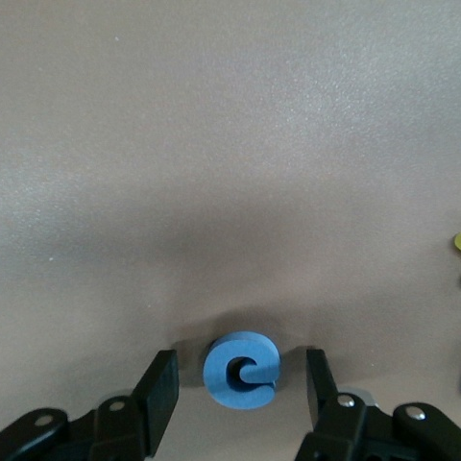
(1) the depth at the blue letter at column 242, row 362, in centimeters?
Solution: 15.6 cm
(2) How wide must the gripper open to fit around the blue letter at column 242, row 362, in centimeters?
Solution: 3.1 cm
